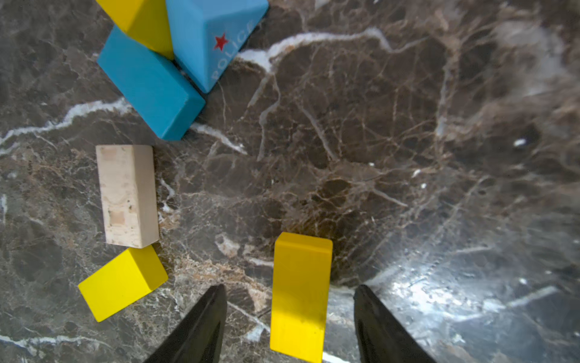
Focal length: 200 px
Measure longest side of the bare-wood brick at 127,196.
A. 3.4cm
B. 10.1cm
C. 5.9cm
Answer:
C.
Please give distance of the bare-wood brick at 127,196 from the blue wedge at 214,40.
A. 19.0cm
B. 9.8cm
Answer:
B.
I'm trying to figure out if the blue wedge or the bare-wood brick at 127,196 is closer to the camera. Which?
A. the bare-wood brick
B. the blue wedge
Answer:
B.
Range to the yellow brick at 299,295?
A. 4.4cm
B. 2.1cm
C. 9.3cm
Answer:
C.
